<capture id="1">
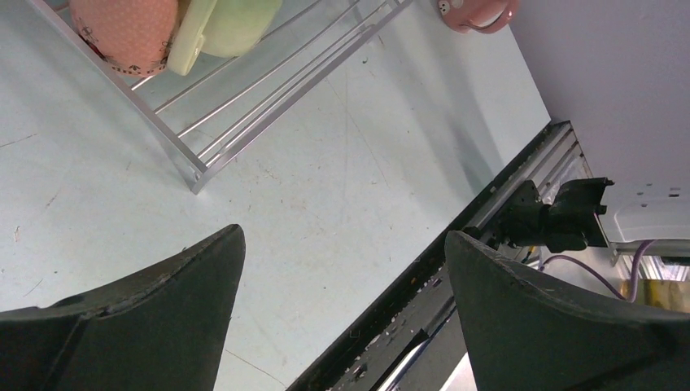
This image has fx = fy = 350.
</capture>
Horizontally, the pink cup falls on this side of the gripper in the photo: left
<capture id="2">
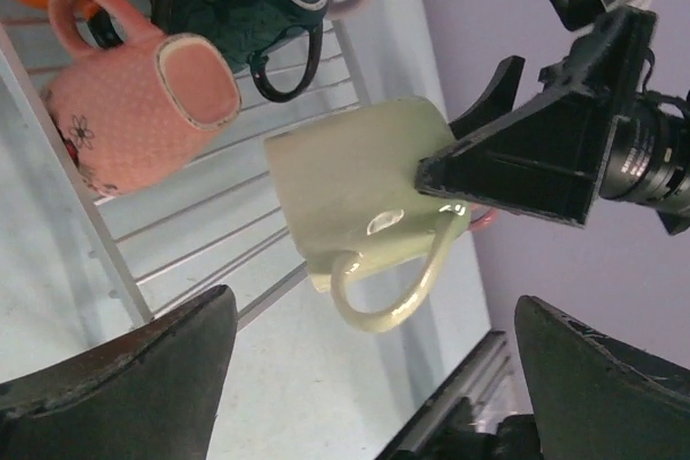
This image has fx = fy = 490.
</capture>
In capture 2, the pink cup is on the left.
